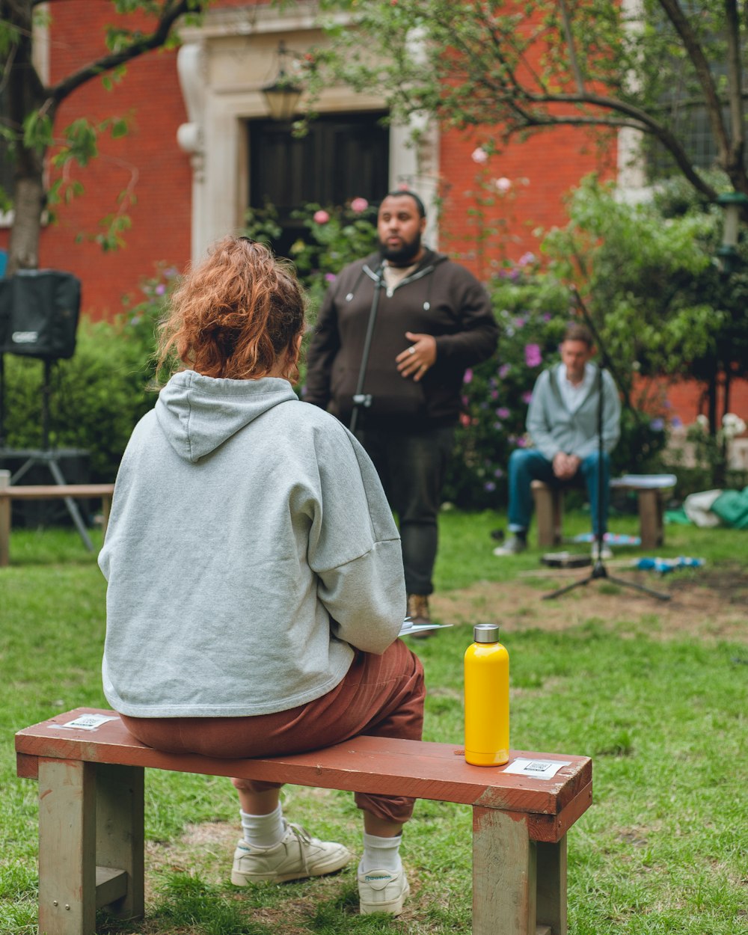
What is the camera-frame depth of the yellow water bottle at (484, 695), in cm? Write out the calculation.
Opposite edges: (486, 623), (486, 766)
True size across the view: about 29.2 cm
Size in the image = 766 - 623 = 143 px
Focal length: about 1150 px
Depth = focal length * true size / size in the image = 1150 * 29.2 / 143 = 234.8 cm
